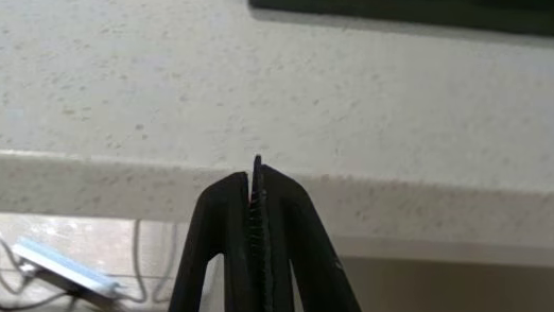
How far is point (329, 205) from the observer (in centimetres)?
32.3

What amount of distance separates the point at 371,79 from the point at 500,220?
9.5cm

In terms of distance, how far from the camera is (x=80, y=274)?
125.0 cm

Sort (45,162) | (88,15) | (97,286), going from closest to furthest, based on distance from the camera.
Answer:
(45,162), (88,15), (97,286)

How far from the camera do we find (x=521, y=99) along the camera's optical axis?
0.384 meters

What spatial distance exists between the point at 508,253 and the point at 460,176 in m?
0.066

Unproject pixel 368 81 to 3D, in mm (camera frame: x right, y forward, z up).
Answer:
(45, 367, 38)

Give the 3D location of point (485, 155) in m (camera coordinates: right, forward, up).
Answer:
(0.098, 0.345, -0.001)

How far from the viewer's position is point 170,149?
301 millimetres

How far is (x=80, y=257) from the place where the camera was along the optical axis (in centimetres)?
127.5

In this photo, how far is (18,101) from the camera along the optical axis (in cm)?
30.5

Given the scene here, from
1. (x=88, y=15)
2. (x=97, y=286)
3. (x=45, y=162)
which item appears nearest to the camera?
(x=45, y=162)

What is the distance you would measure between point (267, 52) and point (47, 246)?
1031 mm

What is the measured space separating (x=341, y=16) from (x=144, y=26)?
11.5 cm

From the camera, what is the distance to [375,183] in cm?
31.9

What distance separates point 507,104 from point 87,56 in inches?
8.58

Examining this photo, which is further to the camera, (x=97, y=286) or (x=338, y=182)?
(x=97, y=286)

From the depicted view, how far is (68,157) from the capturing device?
288mm

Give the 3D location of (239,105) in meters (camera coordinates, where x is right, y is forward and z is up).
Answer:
(-0.019, 0.332, 0.023)

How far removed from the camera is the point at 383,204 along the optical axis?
0.329 metres

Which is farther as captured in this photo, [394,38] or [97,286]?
[97,286]
